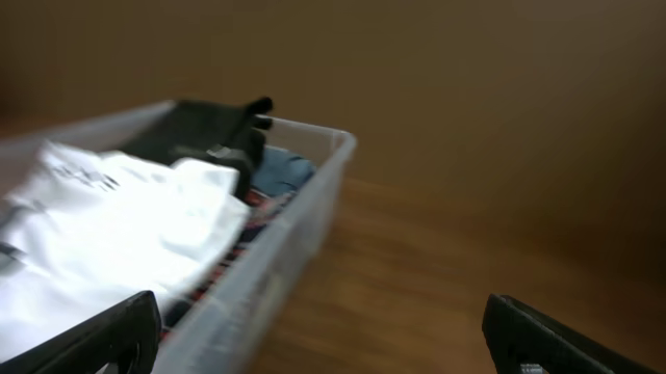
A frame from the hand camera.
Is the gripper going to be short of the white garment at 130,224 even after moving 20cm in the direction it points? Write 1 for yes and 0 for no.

0

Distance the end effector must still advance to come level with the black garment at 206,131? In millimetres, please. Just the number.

278

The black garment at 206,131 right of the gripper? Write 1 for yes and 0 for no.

0

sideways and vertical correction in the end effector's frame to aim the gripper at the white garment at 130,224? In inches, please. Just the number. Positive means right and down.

-5.4, 1.9

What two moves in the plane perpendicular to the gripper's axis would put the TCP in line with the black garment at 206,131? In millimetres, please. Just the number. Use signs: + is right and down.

-133, 25

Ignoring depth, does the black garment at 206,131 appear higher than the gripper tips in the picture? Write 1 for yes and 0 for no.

1

